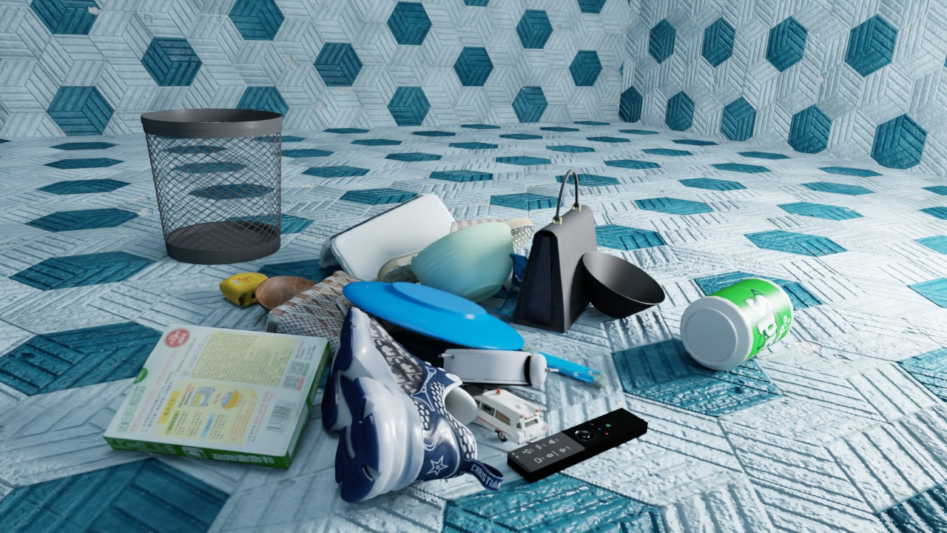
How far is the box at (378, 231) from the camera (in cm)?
108.9
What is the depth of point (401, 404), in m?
0.589
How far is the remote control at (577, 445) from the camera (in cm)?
63.0
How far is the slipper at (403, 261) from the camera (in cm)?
103.2
